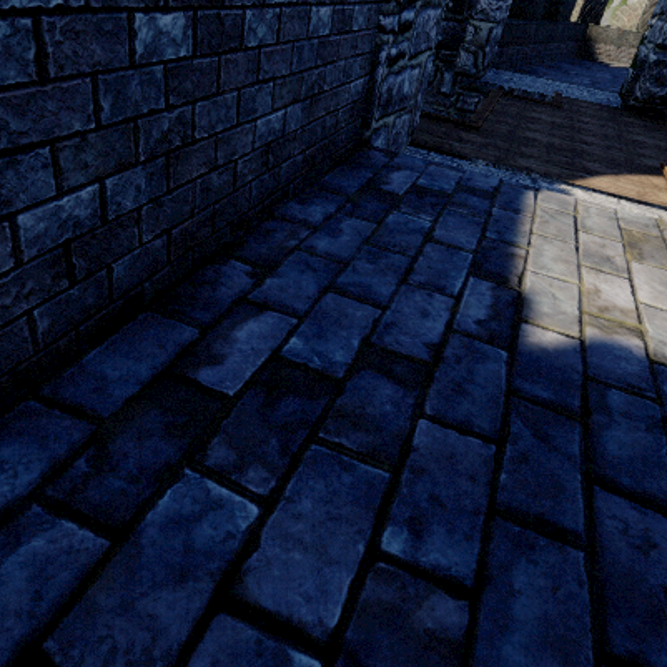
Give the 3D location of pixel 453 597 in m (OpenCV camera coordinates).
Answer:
(0.28, 0.61, 1.29)

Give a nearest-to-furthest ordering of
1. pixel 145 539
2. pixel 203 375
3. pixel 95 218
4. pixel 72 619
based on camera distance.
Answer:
pixel 72 619 → pixel 145 539 → pixel 95 218 → pixel 203 375

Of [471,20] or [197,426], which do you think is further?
[471,20]

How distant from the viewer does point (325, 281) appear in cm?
232

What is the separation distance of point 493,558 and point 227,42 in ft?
6.28

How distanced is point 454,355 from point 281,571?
3.55ft

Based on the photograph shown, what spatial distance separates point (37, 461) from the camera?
1.37 m

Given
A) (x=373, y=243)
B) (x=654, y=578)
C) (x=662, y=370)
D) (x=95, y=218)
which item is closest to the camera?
(x=654, y=578)

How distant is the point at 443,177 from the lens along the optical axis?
3.74 metres

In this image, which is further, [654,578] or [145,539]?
[654,578]

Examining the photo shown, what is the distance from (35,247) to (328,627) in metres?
1.21

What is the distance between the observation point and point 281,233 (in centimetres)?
267

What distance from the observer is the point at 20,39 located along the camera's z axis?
1158mm

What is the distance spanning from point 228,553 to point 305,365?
753 millimetres

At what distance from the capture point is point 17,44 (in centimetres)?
115

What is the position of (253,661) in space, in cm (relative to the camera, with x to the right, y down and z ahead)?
(-16, 65, 110)

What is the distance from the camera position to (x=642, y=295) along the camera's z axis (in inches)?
107

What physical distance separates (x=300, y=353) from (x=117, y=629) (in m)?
1.00

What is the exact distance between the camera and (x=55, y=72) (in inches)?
50.2

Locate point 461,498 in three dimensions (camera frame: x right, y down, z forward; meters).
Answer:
(0.35, 0.45, 1.51)

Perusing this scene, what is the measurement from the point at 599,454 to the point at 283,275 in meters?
1.36

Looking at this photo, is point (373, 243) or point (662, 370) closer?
point (662, 370)

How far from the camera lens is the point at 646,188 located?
5.90m
